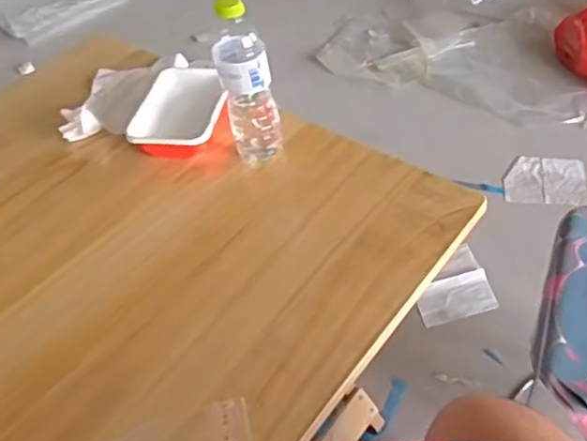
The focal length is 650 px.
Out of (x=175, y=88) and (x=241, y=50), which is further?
(x=175, y=88)

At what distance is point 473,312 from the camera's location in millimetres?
1320

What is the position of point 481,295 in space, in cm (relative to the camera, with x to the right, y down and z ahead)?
(39.9, 15.9, 133.2)

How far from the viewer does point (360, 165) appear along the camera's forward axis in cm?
90.0

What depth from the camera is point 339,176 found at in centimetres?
89.4

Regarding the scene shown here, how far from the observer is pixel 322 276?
2.527ft

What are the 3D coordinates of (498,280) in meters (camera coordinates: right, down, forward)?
(0.454, 0.133, 1.383)

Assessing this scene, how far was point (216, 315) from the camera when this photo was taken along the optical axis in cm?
76.4

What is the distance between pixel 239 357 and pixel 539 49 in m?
1.498

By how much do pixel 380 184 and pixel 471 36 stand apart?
1.253 metres

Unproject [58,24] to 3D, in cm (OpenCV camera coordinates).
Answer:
(-74.2, -63.6, 227.0)

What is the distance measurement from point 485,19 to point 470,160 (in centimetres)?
62.6

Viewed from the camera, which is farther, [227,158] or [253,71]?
[227,158]

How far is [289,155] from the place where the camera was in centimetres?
93.9

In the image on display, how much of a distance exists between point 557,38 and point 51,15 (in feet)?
5.431

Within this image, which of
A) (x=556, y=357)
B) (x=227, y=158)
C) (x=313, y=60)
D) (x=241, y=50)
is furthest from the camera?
(x=313, y=60)

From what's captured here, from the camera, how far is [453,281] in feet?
4.429

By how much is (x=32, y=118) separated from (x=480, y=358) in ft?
2.964

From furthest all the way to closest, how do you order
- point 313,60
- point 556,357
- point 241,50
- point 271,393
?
point 313,60, point 241,50, point 556,357, point 271,393

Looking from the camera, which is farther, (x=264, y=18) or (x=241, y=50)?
(x=264, y=18)

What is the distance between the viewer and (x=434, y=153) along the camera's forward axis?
1620mm

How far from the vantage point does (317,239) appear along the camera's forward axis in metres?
0.815

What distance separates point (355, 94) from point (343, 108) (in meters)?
0.055
